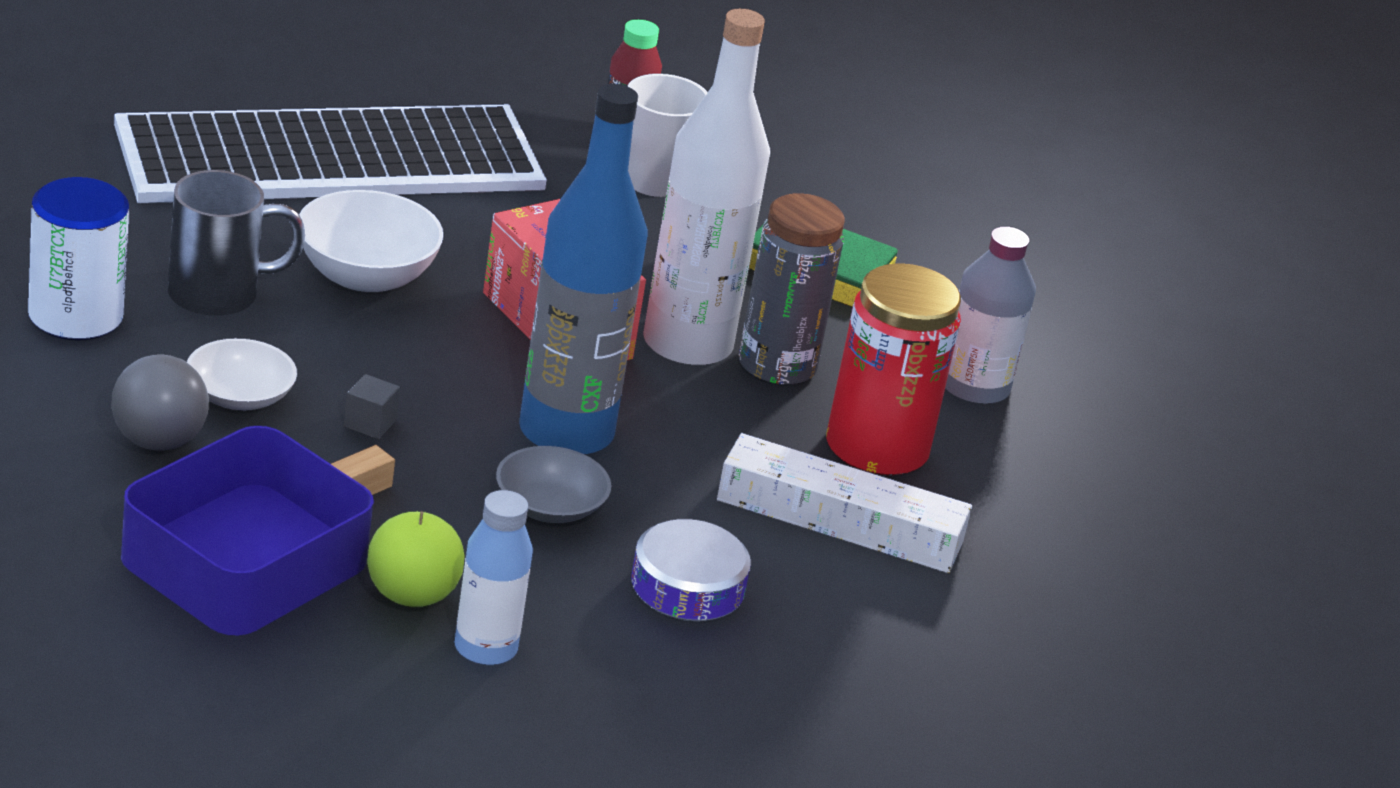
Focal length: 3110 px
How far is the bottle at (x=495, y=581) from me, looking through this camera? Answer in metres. 2.16 metres
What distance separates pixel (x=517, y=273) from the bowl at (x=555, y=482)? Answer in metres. 0.23 metres
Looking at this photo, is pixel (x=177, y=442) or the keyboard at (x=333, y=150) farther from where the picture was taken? the keyboard at (x=333, y=150)
